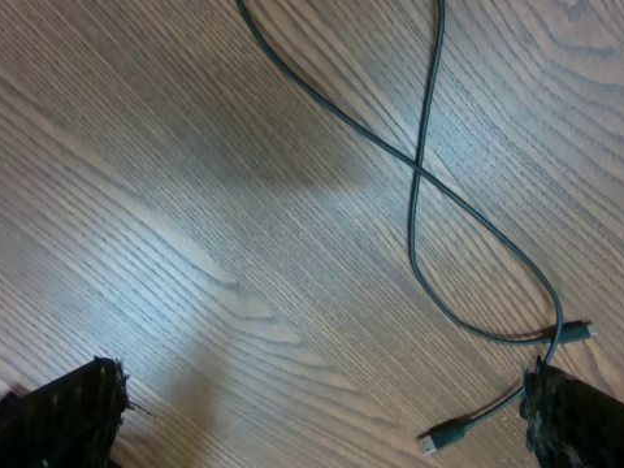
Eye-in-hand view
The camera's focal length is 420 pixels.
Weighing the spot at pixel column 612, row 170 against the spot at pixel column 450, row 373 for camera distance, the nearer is the spot at pixel column 612, row 170.
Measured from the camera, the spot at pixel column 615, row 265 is 29.5 centimetres away.
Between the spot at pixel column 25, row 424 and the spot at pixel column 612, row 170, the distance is 33.0 centimetres.
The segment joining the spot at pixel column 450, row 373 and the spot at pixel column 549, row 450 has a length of 25.9 centimetres.
